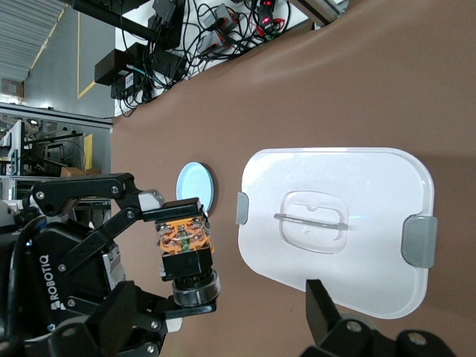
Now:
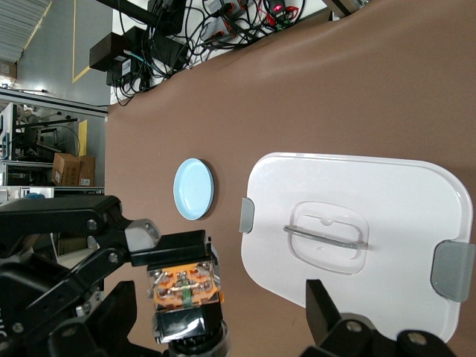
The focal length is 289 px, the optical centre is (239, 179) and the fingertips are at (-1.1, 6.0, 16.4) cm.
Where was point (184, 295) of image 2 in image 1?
[183, 243]
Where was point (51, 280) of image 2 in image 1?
[84, 235]
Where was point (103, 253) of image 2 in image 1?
[123, 211]
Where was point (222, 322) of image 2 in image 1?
[213, 269]
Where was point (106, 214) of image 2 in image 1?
[125, 184]
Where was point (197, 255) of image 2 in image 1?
[192, 212]
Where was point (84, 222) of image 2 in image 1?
[109, 188]
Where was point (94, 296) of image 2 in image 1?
[115, 250]
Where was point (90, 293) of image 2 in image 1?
[112, 245]
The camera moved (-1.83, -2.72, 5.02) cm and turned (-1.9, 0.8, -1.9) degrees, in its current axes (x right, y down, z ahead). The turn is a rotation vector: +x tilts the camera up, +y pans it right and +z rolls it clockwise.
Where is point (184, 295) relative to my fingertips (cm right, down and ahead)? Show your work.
Same point in image 1: (183, 243)
Lens distortion: small
Corrected for the turn = (183, 243) rotated by (1.9, -0.8, 1.9) degrees = (177, 231)
Parallax in y = 231 - 295 = -64 px
Pixels from centre = 231 - 179 = 52 px
Depth = (focal length * move down - pixels from centre * move ahead) / parallax = (289 * (-2.72) - 52 * 5.02) / (-64) = (-786.08 - 261.04) / (-64) = -1047.12 / (-64) = 16.4 cm
Right of the camera = (x - centre x) * depth / focal length = (184 - 239) * 16.4 / 289 = -3.1 cm
Down from the camera = (y - centre y) * depth / focal length = (295 - 179) * 16.4 / 289 = 6.6 cm
From the fingertips = (right, down, depth) - fingertips = (-3.1, 6.6, 16.4) - (-1.1, 6.0, 16.4) = (-2.0, 0.6, 0.0) cm
Would the fingertips close on that exact spot? maybe
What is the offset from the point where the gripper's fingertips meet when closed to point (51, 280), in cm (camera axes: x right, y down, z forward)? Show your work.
Same point in image 1: (84, 235)
Lens distortion: small
Corrected for the turn = (84, 235) rotated by (1.9, -0.8, 1.9) degrees = (78, 220)
Parallax in y = 220 - 280 = -60 px
Pixels from centre = 220 - 179 = 41 px
Depth = (focal length * move down - pixels from centre * move ahead) / parallax = (289 * (-2.72) - 41 * 5.02) / (-60) = (-786.08 - 205.82) / (-60) = -991.9 / (-60) = 16.5 cm
Right of the camera: about -10.9 cm
Down from the camera: about 5.9 cm
From the fingertips = (right, down, depth) - fingertips = (-10.9, 5.9, 16.5) - (-1.1, 6.0, 16.4) = (-9.8, -0.1, 0.1) cm
Would the fingertips close on that exact spot? no
